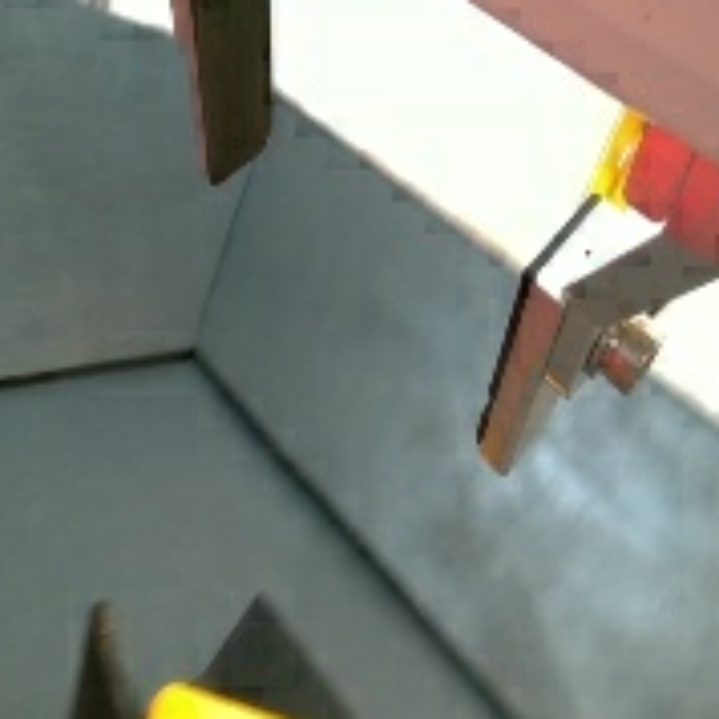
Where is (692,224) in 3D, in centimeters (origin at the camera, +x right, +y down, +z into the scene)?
(4.5, -1.4, 8.9)

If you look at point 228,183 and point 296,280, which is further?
point 228,183

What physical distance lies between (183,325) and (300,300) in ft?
0.32

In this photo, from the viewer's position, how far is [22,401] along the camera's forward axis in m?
0.39

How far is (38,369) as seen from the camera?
405mm

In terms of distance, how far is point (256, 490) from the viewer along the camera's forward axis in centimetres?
43.1

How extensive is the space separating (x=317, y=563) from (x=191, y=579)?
0.288 ft

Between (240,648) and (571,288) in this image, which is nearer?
(571,288)

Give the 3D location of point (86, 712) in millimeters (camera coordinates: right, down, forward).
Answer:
(-100, 97, 220)

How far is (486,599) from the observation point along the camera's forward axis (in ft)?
1.31

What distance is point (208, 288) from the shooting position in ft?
1.73

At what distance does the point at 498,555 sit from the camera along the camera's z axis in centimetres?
40.9

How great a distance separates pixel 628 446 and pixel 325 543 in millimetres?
206

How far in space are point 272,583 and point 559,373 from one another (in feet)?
0.98

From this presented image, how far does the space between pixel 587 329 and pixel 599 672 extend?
325mm

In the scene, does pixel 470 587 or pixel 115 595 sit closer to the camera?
pixel 115 595

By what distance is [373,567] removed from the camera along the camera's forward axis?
42.6cm

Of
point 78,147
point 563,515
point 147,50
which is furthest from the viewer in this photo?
point 147,50

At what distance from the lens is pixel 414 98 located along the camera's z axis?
1.988 feet

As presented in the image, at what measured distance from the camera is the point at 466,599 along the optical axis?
0.40 metres

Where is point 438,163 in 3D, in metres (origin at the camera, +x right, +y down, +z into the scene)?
(0.072, -0.136, 0.602)

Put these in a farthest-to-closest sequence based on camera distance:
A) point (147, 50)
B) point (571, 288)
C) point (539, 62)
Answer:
point (539, 62) > point (147, 50) > point (571, 288)

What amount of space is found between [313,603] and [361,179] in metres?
0.29
